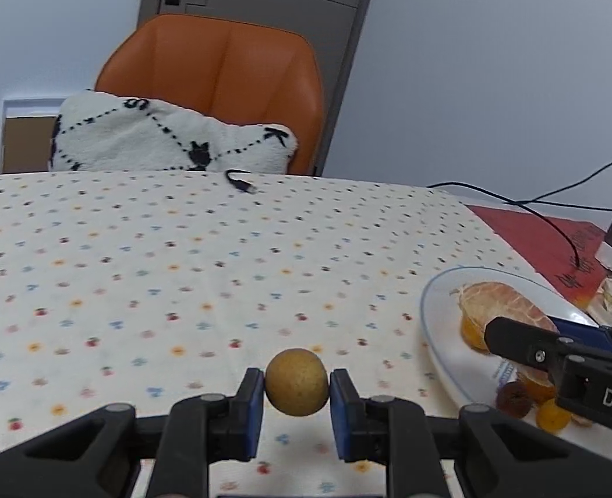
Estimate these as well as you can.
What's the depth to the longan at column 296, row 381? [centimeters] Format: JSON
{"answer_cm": 14.1}
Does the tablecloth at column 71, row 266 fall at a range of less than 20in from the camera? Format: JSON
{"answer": true}
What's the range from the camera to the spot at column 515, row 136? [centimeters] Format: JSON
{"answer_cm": 101.7}
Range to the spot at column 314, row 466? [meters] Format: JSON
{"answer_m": 0.197}
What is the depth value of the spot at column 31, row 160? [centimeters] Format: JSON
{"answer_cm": 128.2}
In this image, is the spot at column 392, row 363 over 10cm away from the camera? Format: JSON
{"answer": true}
